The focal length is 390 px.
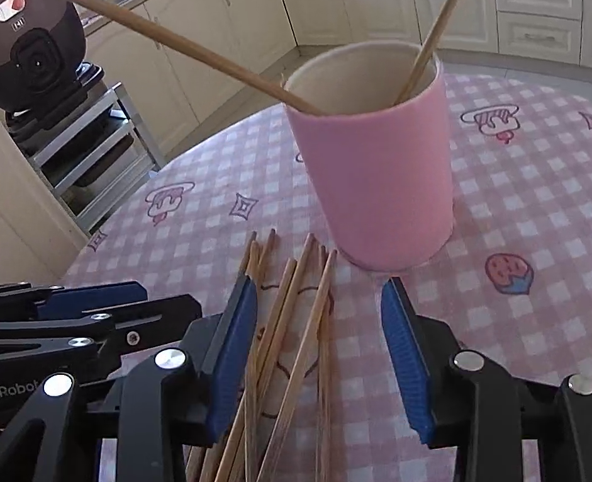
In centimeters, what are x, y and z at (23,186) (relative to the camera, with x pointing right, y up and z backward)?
(-29.8, 4.8, -34.5)

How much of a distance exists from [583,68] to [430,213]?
1.740m

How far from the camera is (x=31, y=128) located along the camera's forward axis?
69.6 cm

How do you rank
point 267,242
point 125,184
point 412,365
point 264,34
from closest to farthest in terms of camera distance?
point 412,365
point 267,242
point 125,184
point 264,34

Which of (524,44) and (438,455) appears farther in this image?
(524,44)

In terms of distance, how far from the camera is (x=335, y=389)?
0.188 metres

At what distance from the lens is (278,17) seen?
75.76 inches

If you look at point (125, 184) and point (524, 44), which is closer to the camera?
point (125, 184)

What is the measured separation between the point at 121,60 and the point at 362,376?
1568 mm

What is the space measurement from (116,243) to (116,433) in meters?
0.282

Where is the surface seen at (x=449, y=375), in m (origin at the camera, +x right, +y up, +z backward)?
(0.033, -0.031, -0.078)

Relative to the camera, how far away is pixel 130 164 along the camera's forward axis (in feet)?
3.016

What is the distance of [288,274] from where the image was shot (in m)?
0.242

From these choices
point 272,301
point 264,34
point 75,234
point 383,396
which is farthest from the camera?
point 264,34

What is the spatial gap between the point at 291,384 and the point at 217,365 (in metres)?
0.119

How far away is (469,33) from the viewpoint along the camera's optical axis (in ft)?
4.882

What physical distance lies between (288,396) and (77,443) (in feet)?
0.453

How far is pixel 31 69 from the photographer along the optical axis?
0.614 meters

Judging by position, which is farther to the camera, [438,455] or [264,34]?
[264,34]

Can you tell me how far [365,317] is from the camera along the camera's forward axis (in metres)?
0.210

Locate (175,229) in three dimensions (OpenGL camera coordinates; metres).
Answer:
(-0.099, 0.008, -0.310)

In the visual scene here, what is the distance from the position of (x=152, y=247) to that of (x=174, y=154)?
1.531 m

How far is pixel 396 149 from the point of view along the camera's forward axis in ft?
0.516
